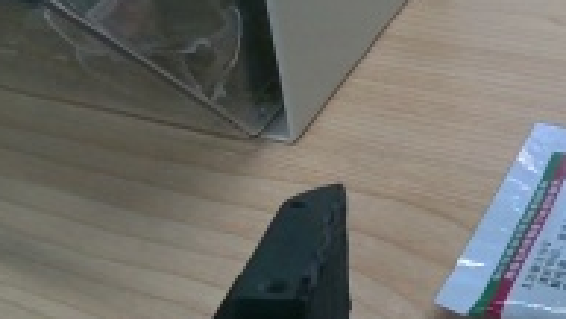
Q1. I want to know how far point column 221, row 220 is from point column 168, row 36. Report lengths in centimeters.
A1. 5.4 cm

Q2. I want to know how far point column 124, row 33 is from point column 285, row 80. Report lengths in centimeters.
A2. 5.2 cm

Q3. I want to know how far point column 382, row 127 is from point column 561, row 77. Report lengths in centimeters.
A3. 6.1 cm

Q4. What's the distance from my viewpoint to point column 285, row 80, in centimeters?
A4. 19.9 cm

